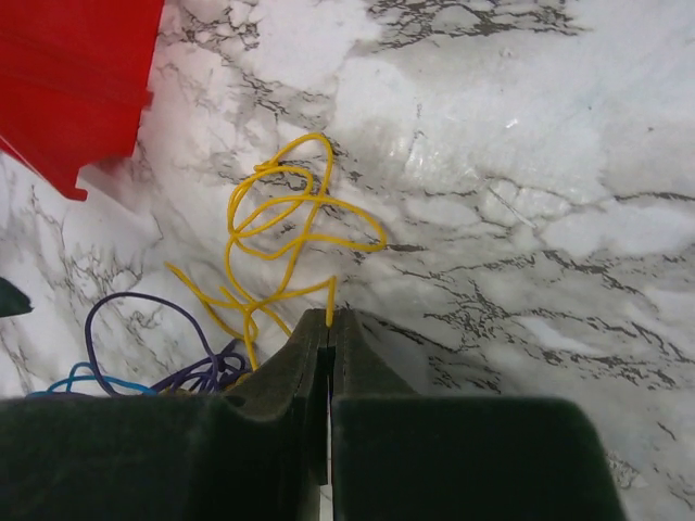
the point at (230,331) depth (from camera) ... 0.187 m
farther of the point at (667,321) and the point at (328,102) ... the point at (328,102)
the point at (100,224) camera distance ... 0.248 m
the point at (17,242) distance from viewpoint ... 0.312 m
